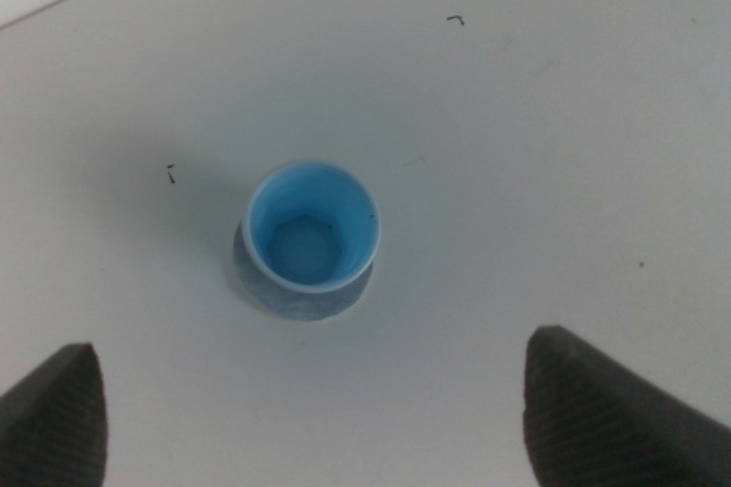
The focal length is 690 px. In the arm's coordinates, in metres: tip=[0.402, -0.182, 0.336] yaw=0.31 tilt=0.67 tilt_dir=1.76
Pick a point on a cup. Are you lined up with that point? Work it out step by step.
Cup: pixel (309, 237)
Where the gripper would land, going straight down: (264, 420)
Gap right in the image ≈ 0.029 m
Gap up in the image ≈ 0.110 m
Image right, in the arm's axes = (cos(yaw), sin(yaw)) = (cos(0.31), sin(0.31)) = (0.952, 0.305)
Image up, in the arm's axes = (-sin(yaw), cos(yaw)) = (-0.305, 0.952)
Move = gap right × image right + gap up × image up = 0.029 × (0.952, 0.305) + 0.110 × (-0.305, 0.952) = (-0.006, 0.114) m
Target = tip + move = (0.402, -0.182) + (-0.006, 0.114) = (0.396, -0.068) m
Distance to move = √((-0.006)² + 0.114²) = 0.114 m
Lined up (within 0.02 m)? 0.114 ≥ 0.02, so no
